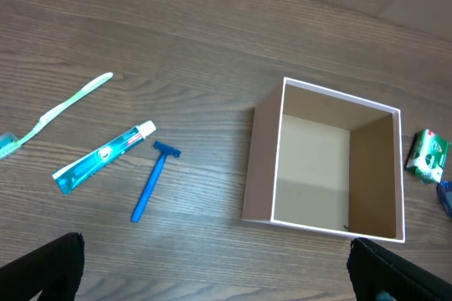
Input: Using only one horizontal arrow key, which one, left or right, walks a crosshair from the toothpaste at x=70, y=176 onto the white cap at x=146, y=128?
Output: Right
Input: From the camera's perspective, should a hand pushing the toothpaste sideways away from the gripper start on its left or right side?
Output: Right
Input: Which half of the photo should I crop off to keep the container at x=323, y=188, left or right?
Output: Left
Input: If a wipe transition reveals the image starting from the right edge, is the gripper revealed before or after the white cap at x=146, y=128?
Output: Before
